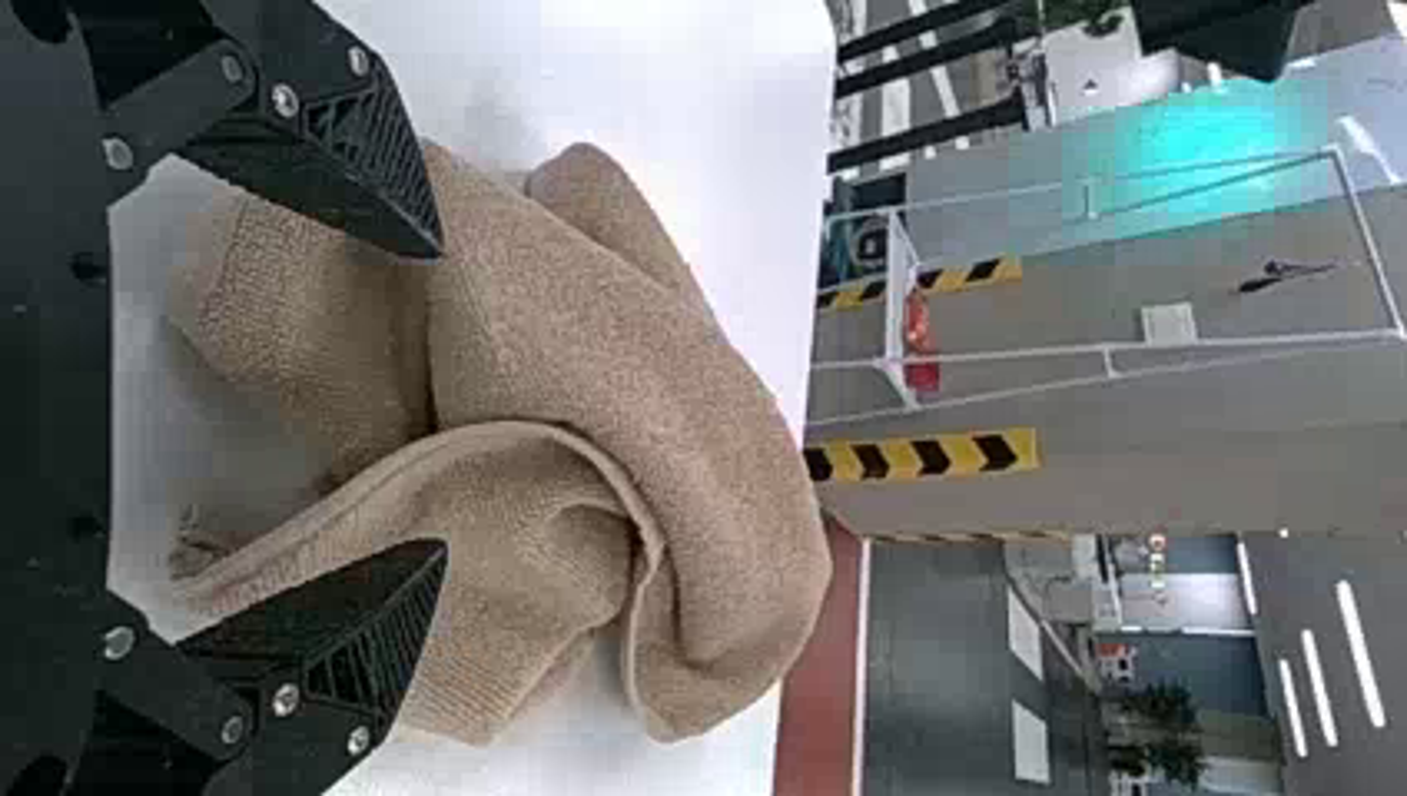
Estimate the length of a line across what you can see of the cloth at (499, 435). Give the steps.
Actual size ≈ 18.9 cm
Endpoints: (496, 183), (503, 727)
Size in the image = sqrt((503 - 496)^2 + (727 - 183)^2) = 544 px
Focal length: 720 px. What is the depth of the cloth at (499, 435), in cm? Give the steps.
Depth = focal length * actual size / size in the image = 720 * 18.9 / 544 = 25.0 cm
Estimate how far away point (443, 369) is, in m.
0.23
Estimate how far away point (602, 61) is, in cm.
41.2
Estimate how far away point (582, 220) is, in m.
0.29
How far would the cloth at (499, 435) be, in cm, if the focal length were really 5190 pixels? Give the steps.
Depth = focal length * actual size / size in the image = 5190 * 18.9 / 544 = 180.3 cm
